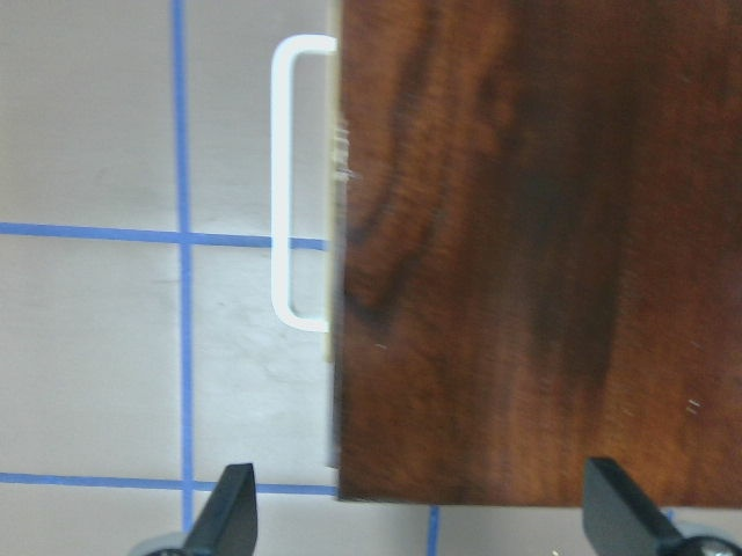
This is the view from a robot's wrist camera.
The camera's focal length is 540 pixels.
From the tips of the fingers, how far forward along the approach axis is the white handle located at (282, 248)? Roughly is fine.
0.33m.
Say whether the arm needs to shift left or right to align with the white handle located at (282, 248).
Left.
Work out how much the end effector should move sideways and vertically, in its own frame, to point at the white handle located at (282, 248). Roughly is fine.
Left by 0.10m; up by 0.05m.
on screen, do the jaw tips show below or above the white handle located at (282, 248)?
Below.
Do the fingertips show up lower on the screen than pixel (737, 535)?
No.
